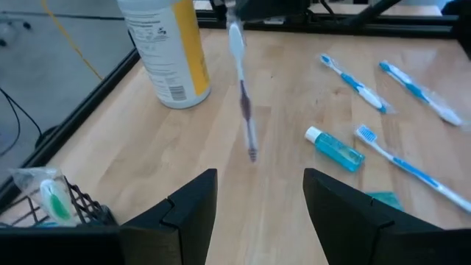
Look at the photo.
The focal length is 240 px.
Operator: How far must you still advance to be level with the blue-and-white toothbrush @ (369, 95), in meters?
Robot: 0.329 m.
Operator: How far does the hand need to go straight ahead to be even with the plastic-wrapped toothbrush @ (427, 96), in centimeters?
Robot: 31.3 cm.
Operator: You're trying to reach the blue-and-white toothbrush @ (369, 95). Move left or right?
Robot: Right.
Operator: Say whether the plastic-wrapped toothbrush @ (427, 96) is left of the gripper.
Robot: No.
